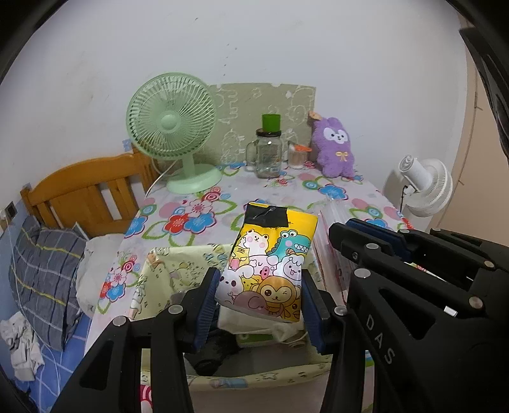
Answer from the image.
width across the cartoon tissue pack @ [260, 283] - 43 mm
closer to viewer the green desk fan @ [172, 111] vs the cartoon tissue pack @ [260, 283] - the cartoon tissue pack
